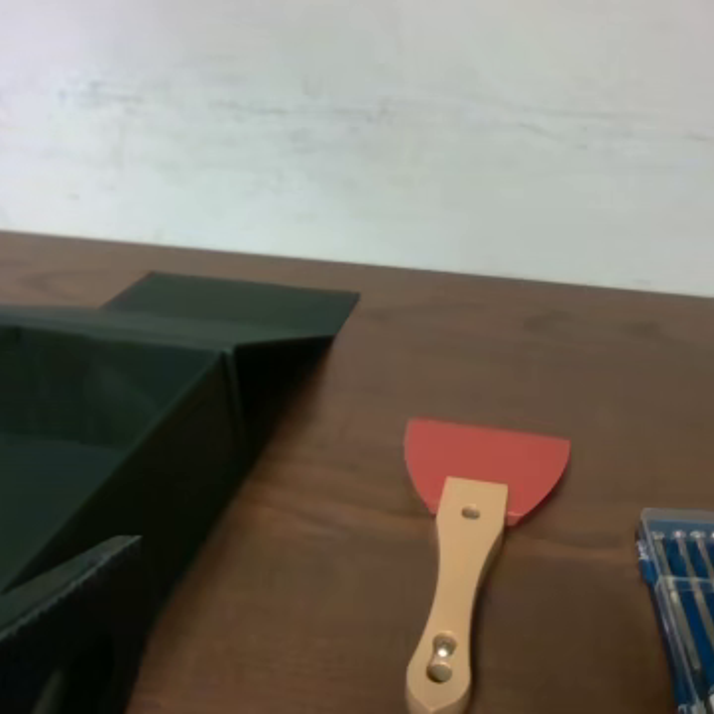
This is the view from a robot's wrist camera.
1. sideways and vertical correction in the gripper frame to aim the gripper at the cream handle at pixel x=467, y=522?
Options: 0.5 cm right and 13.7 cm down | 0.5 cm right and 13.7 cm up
0.5 cm right and 13.7 cm down
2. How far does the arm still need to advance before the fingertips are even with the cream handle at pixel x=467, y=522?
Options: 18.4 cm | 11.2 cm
18.4 cm
